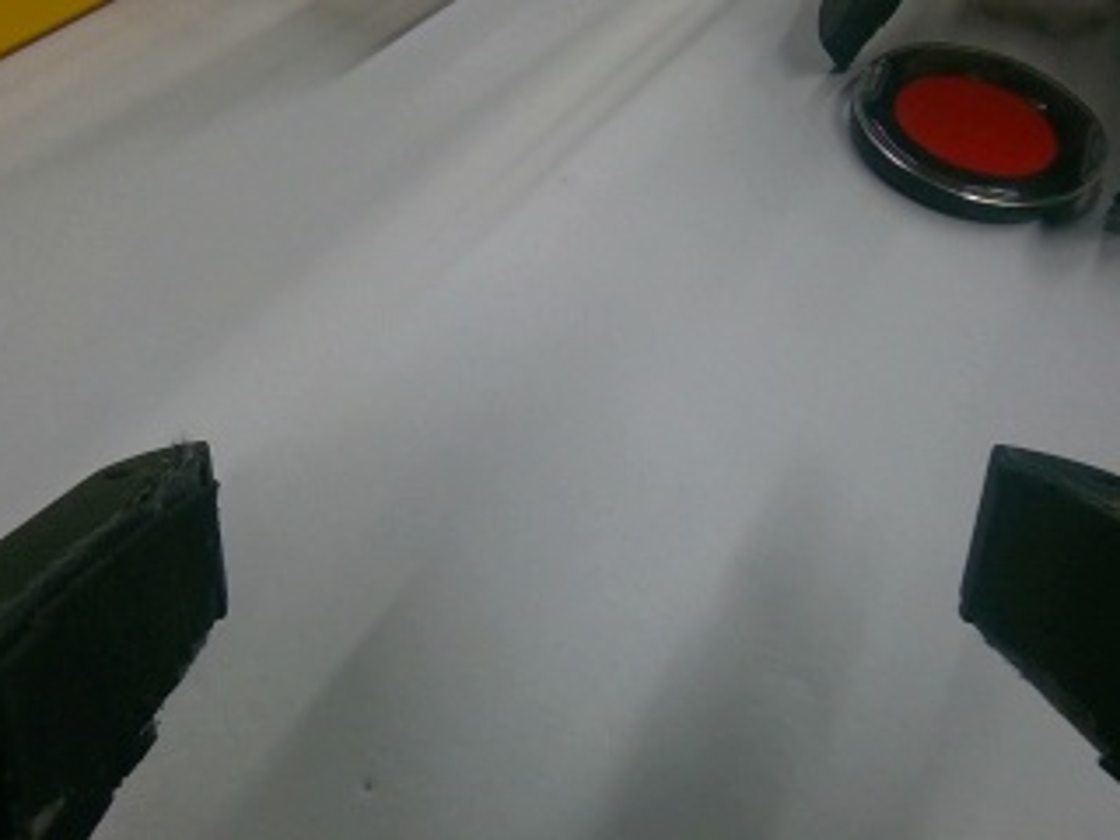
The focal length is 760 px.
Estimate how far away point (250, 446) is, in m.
0.141
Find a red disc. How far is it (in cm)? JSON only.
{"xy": [971, 120], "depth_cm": 19.1}
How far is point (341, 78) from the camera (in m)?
0.199
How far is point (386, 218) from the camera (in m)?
0.173
